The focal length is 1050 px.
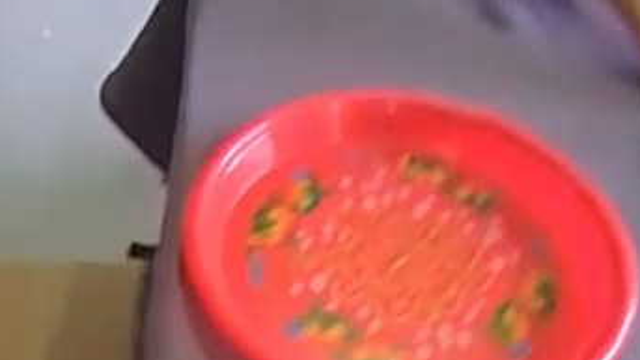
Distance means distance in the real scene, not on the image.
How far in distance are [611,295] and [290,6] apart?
0.345m

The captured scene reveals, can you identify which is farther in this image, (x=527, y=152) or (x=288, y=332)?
(x=527, y=152)

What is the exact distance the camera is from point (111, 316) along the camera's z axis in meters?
0.860

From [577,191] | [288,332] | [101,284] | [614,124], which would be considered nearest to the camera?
[288,332]

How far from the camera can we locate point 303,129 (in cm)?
64.6

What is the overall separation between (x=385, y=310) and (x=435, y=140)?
0.136m

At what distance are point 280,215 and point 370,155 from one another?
77 mm

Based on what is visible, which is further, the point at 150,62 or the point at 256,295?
the point at 150,62

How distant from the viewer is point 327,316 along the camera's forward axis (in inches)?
21.70

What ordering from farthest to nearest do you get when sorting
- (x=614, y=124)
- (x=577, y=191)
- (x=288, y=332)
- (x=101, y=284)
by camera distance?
(x=101, y=284), (x=614, y=124), (x=577, y=191), (x=288, y=332)

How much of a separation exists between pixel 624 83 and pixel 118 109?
44.1 cm

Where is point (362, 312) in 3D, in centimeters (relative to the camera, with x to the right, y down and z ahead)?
(2.3, 7.0, 55.8)

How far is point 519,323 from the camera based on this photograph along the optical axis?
1.853 feet

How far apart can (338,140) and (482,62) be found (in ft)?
0.518

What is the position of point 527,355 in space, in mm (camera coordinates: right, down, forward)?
(106, 90, 539)

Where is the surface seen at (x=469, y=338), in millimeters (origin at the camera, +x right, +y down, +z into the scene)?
(79, 84, 556)

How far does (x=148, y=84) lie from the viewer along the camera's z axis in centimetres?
90.3

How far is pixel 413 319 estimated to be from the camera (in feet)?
1.832

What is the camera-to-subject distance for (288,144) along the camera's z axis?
643 mm

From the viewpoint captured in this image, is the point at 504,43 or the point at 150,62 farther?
the point at 150,62

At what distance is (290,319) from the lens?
54.6cm

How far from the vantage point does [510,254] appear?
59.7cm

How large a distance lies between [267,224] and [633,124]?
270mm
